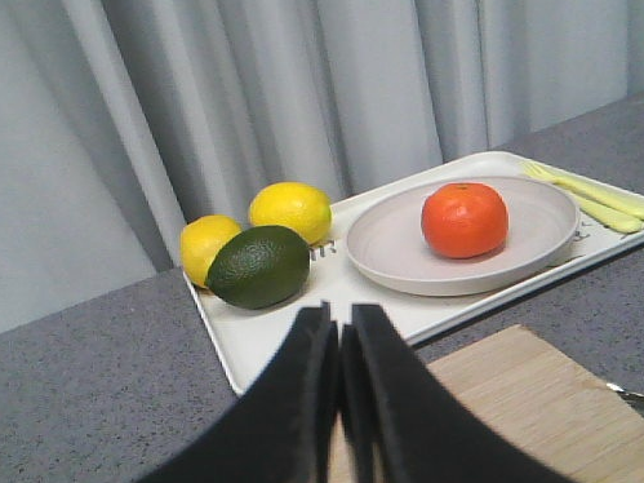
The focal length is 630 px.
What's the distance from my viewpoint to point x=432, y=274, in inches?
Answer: 20.6 inches
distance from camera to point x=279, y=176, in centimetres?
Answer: 71.5 centimetres
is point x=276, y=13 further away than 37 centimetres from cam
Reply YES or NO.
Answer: YES
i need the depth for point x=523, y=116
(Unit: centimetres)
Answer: 79.3 centimetres
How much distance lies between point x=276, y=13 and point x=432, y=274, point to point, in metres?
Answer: 0.303 metres
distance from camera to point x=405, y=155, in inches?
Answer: 28.9 inches
